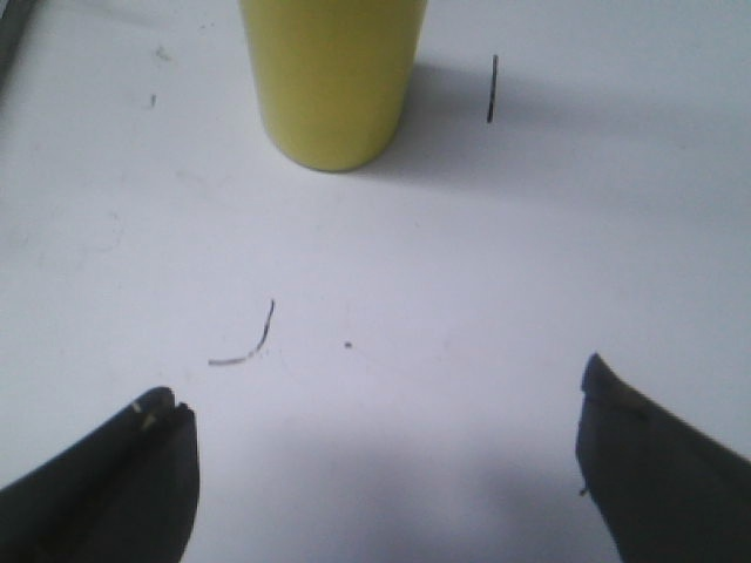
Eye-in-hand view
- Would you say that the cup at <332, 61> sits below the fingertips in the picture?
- No.
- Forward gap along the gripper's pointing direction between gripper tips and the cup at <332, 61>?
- 99mm forward.
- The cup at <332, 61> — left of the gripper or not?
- yes
